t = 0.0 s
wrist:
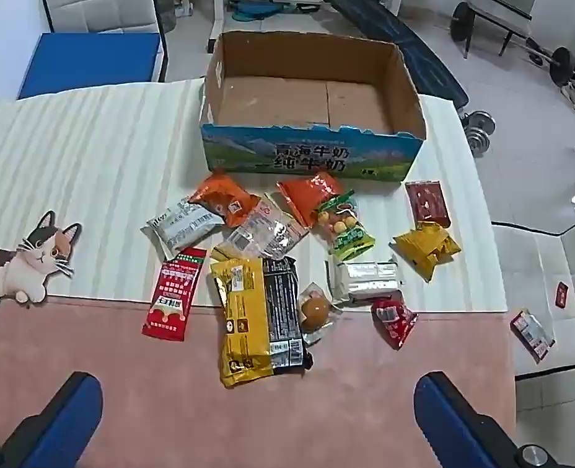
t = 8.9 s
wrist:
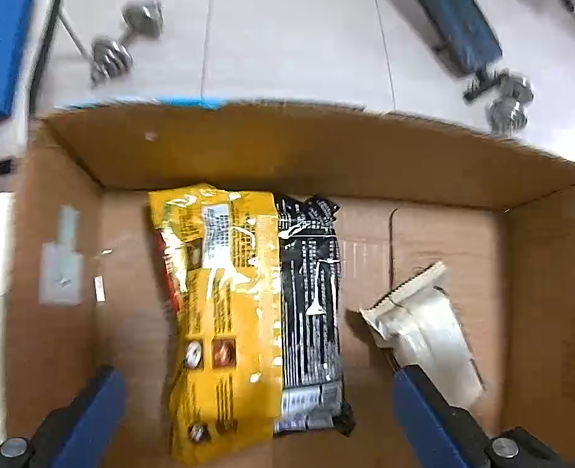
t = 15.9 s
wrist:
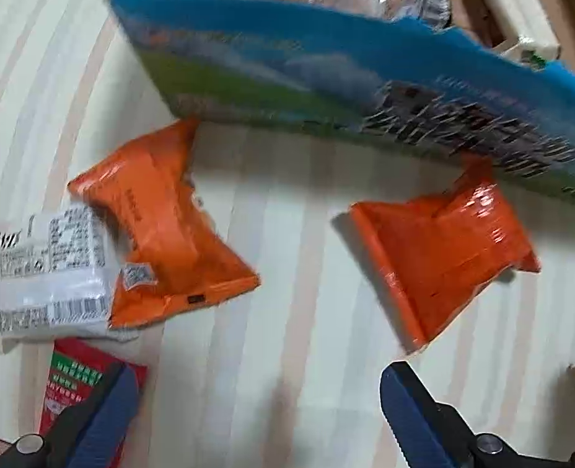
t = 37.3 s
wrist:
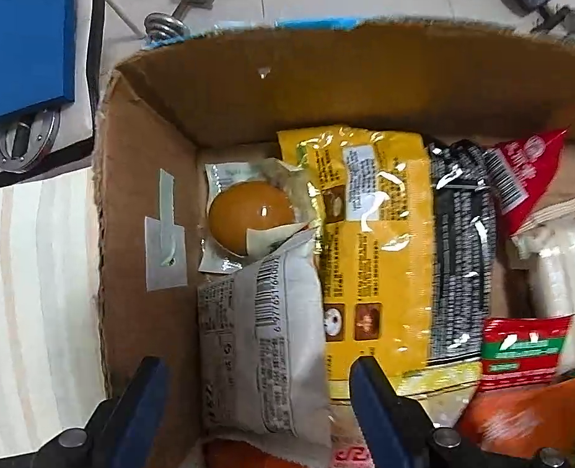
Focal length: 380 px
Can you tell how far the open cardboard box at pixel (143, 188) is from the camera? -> 5.4 inches
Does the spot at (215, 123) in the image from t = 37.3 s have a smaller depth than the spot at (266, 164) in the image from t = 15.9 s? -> yes
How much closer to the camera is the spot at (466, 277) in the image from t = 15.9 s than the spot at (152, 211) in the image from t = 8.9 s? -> 1.6 inches
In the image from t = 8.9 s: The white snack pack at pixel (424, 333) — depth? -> 9.4 inches
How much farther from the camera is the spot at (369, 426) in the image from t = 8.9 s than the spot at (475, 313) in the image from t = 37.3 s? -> 3.3 inches
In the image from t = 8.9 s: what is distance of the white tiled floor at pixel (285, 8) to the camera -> 43.7 inches
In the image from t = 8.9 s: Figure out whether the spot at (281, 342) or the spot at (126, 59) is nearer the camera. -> the spot at (281, 342)
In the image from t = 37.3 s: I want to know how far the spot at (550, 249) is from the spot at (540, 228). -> 0.5 inches
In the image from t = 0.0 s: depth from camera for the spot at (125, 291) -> 18.6 inches
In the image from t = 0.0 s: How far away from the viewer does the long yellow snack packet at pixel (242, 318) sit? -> 16.9 inches
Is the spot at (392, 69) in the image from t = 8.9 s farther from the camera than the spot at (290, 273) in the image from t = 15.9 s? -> yes
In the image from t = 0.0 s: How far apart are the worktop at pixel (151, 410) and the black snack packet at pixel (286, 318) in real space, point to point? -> 7.9 inches
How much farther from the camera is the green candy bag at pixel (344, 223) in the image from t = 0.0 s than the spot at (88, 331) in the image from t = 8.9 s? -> 11.6 inches
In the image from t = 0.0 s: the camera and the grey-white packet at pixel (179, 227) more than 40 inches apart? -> no
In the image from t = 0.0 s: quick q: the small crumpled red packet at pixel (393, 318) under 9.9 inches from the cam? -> no
